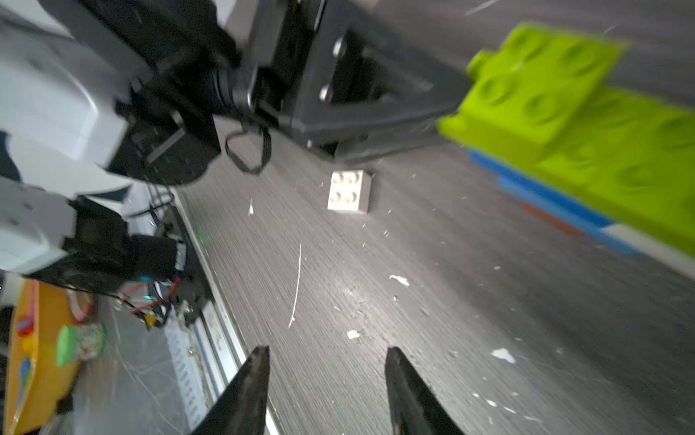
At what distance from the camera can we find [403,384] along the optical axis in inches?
2.87

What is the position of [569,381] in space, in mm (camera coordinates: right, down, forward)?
(125, 82, 131)

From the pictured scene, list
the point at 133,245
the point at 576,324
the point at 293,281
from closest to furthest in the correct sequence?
the point at 576,324, the point at 293,281, the point at 133,245

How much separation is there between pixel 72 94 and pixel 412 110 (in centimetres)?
19.1

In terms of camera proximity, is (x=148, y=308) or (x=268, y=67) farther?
(x=148, y=308)

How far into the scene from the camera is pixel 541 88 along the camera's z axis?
76mm

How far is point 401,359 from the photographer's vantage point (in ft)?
0.274

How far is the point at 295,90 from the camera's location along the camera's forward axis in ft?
0.397

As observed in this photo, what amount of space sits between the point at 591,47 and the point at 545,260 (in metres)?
0.114

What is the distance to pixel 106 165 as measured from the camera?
6.77 inches

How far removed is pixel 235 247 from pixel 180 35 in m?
0.225

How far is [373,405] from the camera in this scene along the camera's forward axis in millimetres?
186

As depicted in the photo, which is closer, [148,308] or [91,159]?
[91,159]

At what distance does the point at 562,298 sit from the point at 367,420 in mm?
154

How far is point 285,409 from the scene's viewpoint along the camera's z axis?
0.755ft

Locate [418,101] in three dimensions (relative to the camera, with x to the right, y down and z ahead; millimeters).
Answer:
(35, -48, 107)

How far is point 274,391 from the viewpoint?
0.792 ft
